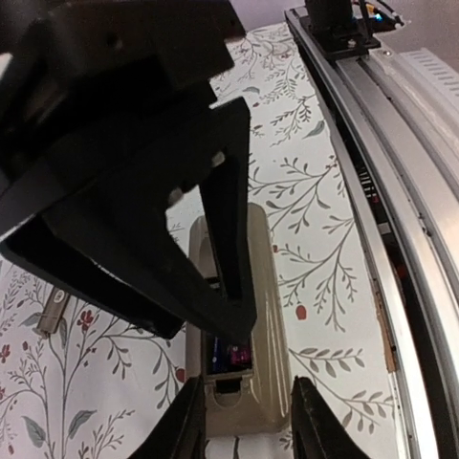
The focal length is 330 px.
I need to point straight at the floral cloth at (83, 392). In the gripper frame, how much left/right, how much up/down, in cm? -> 10.1 cm left and 7.6 cm down
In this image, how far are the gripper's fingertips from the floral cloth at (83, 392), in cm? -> ~13.2 cm
